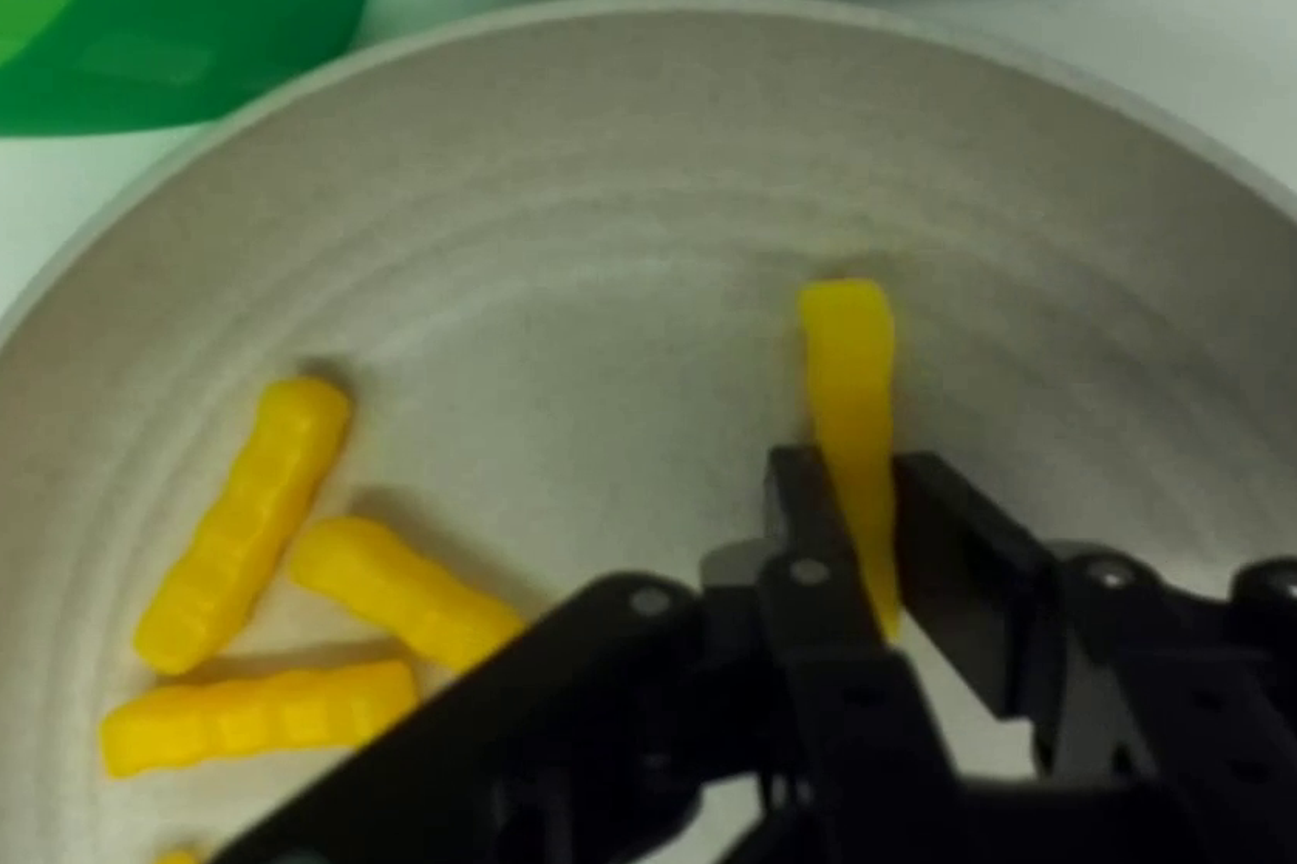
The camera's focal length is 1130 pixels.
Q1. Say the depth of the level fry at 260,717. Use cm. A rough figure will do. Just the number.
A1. 18

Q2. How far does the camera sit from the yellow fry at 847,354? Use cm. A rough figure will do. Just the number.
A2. 17

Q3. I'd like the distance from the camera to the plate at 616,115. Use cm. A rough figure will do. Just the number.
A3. 16

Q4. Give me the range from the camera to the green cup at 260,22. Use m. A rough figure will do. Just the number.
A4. 0.15

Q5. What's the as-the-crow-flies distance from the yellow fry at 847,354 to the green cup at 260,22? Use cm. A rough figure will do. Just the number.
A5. 9

